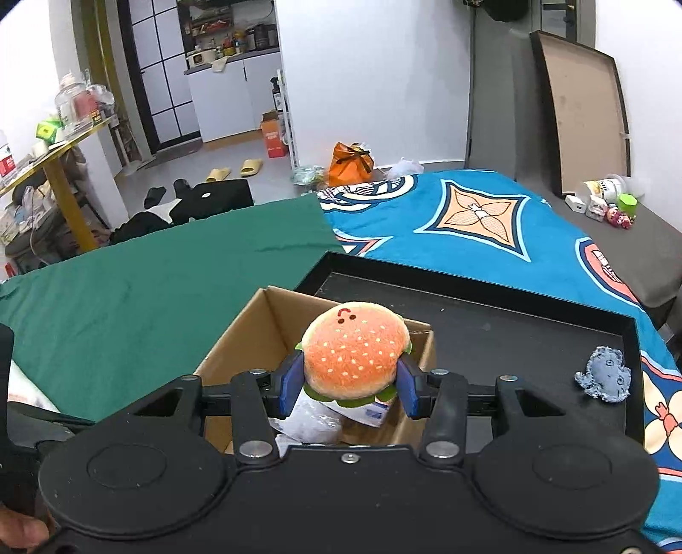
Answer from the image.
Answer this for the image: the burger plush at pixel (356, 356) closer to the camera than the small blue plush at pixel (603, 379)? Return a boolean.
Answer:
True
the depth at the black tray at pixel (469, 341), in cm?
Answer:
31.6 centimeters
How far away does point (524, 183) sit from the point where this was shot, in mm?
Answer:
628 millimeters
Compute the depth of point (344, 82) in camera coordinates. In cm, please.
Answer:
121.5 centimeters
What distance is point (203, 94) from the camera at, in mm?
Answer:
2007 millimeters
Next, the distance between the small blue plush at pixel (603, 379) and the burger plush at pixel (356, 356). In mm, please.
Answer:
287 millimeters
